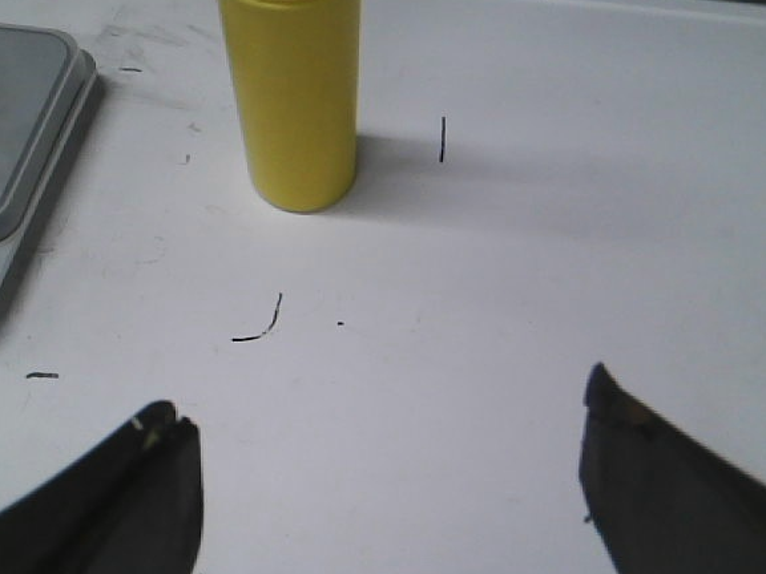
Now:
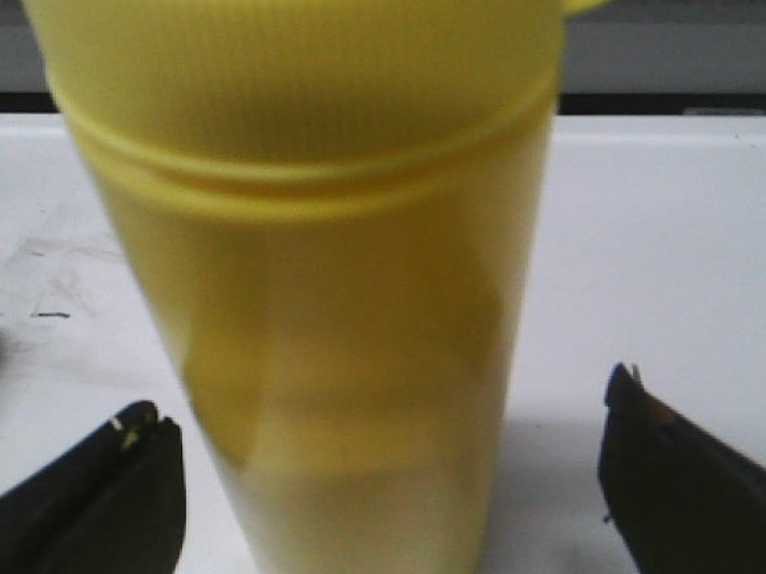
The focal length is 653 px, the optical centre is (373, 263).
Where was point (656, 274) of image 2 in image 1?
[471, 74]
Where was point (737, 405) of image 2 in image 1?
[489, 138]
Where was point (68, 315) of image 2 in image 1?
[140, 70]
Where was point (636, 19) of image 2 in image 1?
out of view
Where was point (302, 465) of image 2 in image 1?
[278, 103]
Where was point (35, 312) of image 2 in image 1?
[121, 67]
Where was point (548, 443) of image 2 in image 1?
[393, 148]
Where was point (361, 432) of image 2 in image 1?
[298, 89]
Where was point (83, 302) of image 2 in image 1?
[148, 64]
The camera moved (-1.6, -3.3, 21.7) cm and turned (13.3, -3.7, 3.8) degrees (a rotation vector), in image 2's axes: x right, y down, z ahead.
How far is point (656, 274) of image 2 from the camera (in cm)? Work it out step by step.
Match in image 1: (471, 74)
Lens distortion: small
Without the rotation = (471, 74) rotated by (-13.3, 3.7, -3.8) degrees = (502, 222)
Parallax in x = 502 - 656 = -154 px
Pixels from centre = 502 - 373 = 129 px
Depth = (focal length × move right - pixels from centre × move ahead) / parallax = (653 × (-1.6) - 129 × 21.7) / (-154) = (-1044.8 - 2799.3) / (-154) = -3844.1 / (-154) = 25.0 cm
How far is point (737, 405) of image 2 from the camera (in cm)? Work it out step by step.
Match in image 1: (489, 138)
Lens distortion: small
Without the rotation = (489, 138) rotated by (-13.3, 3.7, -3.8) degrees = (527, 282)
Parallax in x = 527 - 737 = -210 px
Pixels from centre = 527 - 373 = 154 px
Depth = (focal length × move right - pixels from centre × move ahead) / parallax = (653 × (-1.6) - 154 × 21.7) / (-210) = (-1044.8 - 3341.8) / (-210) = -4386.6 / (-210) = 20.9 cm
